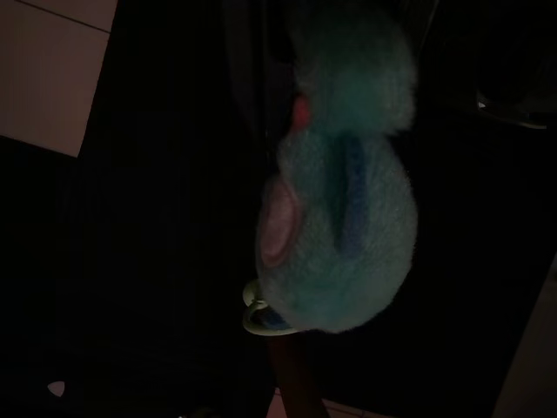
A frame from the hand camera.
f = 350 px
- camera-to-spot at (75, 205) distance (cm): 68.7
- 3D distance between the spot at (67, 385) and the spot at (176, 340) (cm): 25.8
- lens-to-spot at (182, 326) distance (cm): 76.3
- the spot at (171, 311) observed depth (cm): 75.1
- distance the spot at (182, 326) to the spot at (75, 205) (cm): 33.6
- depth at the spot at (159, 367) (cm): 77.4
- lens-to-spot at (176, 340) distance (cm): 77.0
